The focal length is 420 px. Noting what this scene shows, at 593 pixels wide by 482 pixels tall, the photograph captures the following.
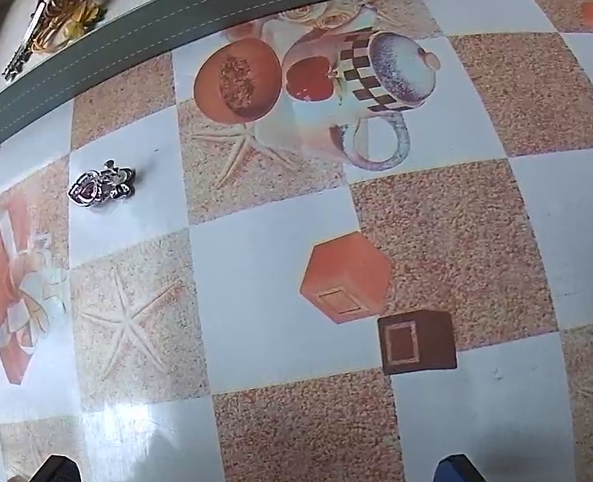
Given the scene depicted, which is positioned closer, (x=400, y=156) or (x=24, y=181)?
(x=400, y=156)

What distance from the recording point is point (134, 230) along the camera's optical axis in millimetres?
169

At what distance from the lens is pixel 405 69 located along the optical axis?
16.5cm

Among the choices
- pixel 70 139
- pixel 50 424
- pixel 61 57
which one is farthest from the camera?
pixel 70 139

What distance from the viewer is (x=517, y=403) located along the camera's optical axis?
0.390 feet

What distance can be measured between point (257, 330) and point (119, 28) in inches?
6.20

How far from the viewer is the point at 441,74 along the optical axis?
6.36 inches

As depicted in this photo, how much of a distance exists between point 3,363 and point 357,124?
199 mm

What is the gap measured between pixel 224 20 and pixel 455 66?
0.109 metres

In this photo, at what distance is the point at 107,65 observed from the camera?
19.4cm

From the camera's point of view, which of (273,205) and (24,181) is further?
(24,181)

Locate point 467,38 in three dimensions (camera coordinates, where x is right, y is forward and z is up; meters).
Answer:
(0.078, 0.165, 0.096)

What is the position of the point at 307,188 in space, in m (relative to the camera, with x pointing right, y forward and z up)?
(0.004, 0.157, 0.020)

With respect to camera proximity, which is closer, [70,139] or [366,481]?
[366,481]

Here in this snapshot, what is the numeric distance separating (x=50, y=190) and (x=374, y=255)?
6.38 inches

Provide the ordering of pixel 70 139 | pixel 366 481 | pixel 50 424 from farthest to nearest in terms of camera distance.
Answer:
pixel 70 139 → pixel 50 424 → pixel 366 481

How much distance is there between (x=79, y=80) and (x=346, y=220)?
16.5 centimetres

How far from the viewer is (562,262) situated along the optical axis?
0.130 m

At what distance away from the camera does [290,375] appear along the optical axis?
0.450ft

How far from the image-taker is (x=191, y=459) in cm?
13.5

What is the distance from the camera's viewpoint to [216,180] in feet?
0.549

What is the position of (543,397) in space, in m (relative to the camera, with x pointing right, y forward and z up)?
(0.085, 0.117, -0.047)
